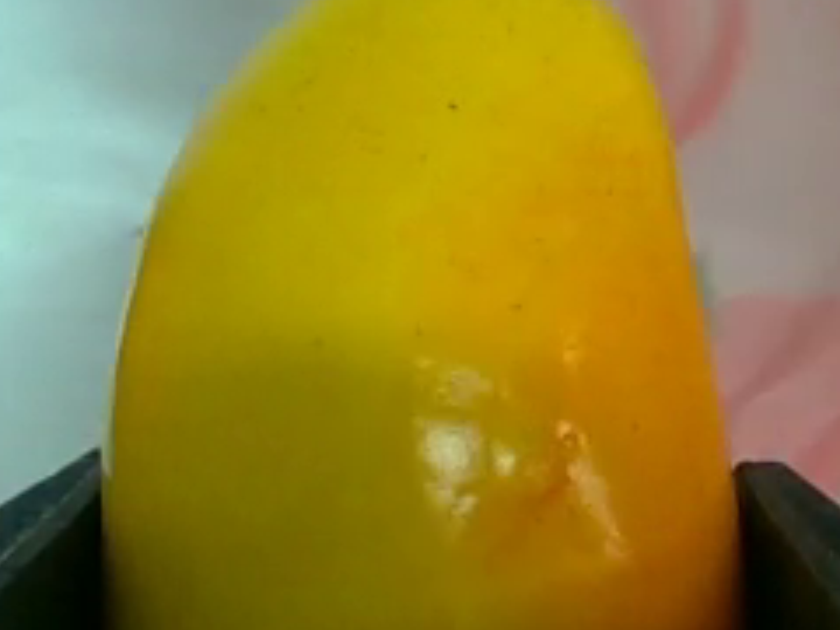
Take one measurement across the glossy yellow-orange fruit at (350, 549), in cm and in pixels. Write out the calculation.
Physical size ≈ 5.5 cm
Edge pixels: (107, 553), (737, 544)
Size in the image = √((737 - 107)² + (553 - 544)²) = 630 px
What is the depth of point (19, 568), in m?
0.10
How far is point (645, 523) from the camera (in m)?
0.11
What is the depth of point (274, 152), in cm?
11.8
